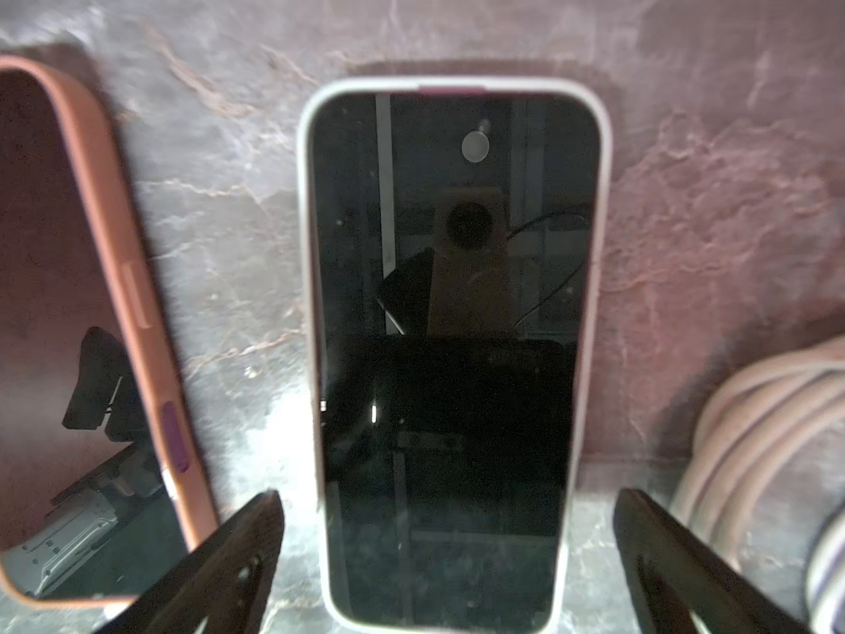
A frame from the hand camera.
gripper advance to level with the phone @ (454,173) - 1.1 inches
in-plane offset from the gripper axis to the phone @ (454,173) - 0.1 inches right, then 3.0 inches up
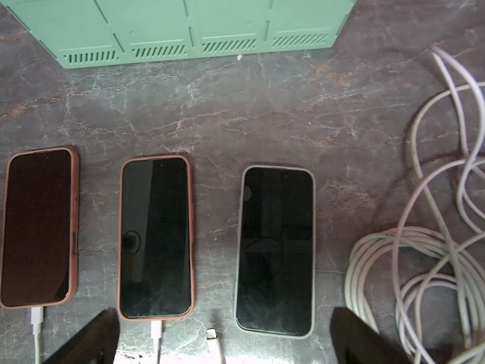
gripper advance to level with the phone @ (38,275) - 4.0 inches
